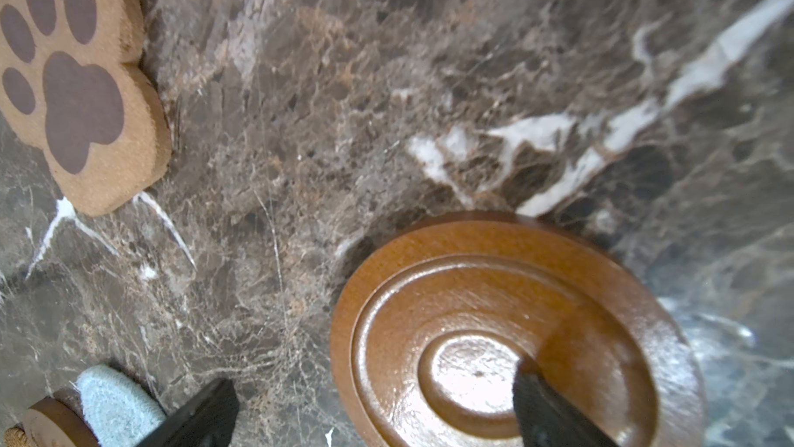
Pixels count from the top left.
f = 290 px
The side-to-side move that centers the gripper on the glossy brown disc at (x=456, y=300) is 2.6 cm to the right.
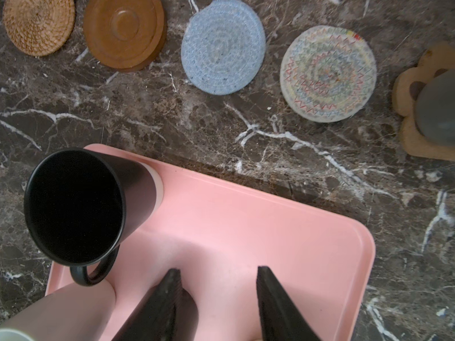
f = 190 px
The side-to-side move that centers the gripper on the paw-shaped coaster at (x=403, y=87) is 21.0 cm to the right.
